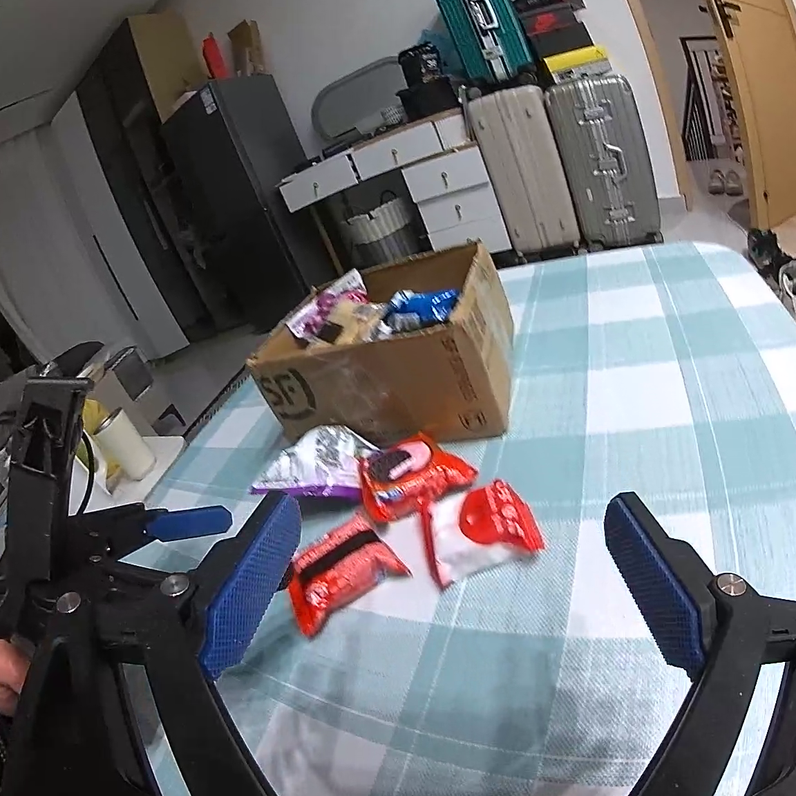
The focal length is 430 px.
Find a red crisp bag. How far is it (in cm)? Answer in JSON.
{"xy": [412, 473], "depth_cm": 29.2}
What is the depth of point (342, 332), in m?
0.35
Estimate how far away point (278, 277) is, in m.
2.30
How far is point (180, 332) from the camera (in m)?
2.85
